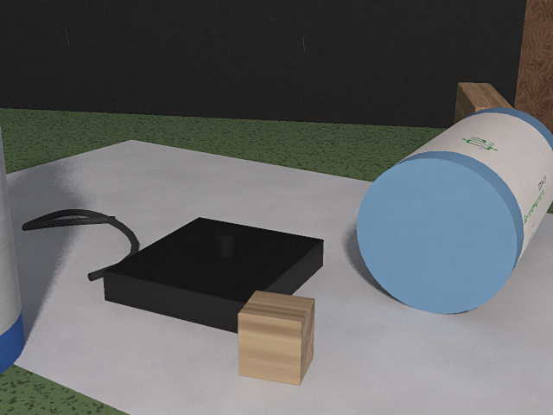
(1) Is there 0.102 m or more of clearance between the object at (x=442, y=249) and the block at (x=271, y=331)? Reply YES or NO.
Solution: NO
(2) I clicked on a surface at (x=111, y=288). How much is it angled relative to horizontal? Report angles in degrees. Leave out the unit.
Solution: 90
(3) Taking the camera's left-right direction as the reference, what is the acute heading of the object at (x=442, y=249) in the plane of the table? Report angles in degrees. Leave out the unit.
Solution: 62
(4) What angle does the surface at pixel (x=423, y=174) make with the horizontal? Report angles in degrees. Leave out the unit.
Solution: 90
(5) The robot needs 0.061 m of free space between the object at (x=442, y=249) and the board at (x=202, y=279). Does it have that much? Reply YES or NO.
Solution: NO
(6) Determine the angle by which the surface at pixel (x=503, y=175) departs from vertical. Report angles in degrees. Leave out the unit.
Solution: 48
